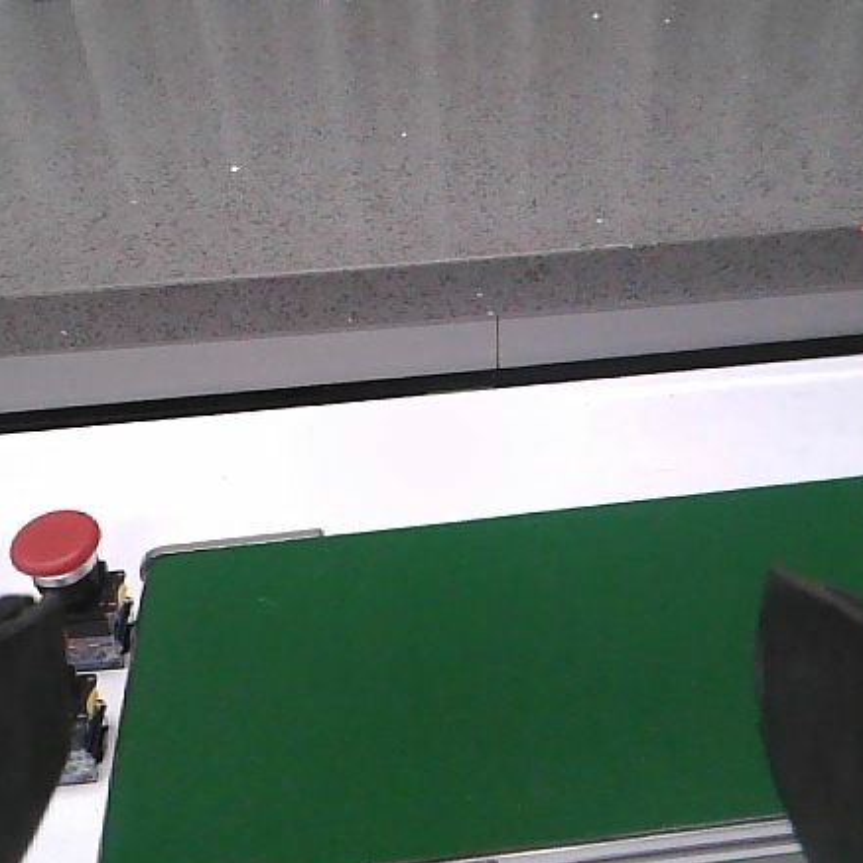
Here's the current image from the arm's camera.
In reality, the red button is 3.7 centimeters wide.
